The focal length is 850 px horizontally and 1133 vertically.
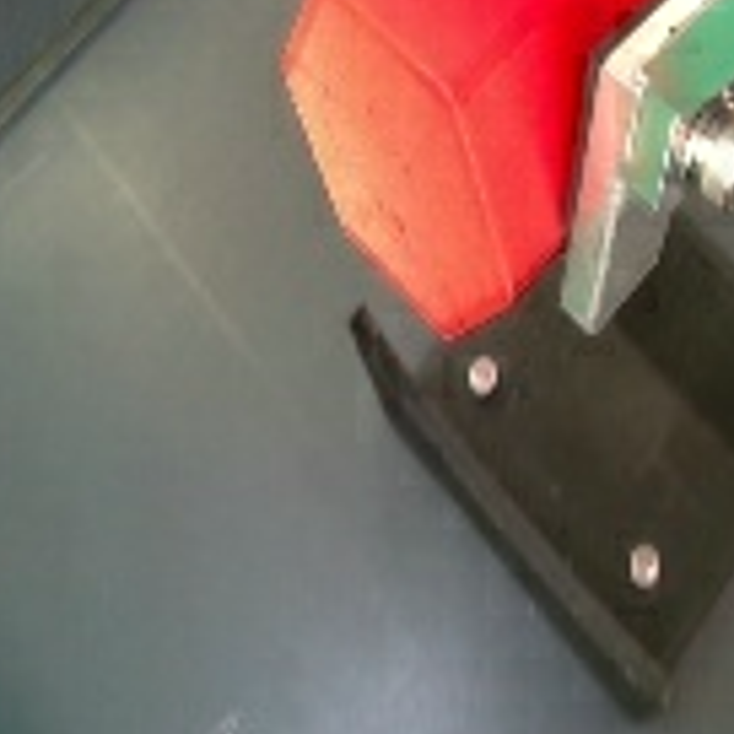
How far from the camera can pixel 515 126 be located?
11.5 centimetres

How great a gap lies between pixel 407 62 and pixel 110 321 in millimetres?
269

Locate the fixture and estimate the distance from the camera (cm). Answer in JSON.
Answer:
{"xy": [617, 450], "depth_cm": 29.7}

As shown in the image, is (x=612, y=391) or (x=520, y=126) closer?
(x=520, y=126)

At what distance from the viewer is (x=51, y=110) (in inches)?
15.37

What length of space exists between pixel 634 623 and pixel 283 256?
172 millimetres

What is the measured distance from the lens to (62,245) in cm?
37.0

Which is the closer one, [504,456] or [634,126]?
[634,126]

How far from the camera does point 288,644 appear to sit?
1.013ft

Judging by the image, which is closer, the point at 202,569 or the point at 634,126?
the point at 634,126

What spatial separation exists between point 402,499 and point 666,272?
0.371 feet

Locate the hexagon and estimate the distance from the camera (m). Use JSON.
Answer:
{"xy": [483, 56], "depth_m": 0.109}

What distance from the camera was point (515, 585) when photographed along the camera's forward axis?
0.980 ft

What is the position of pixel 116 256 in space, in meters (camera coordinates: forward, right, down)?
(0.364, -0.105, -0.035)

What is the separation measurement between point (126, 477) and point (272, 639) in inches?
3.04

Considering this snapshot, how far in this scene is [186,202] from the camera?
1.196ft

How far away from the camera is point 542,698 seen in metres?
0.29

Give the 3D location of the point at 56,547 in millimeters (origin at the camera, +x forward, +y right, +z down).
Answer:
(335, -119, 52)

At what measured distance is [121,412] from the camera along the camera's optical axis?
0.34 m
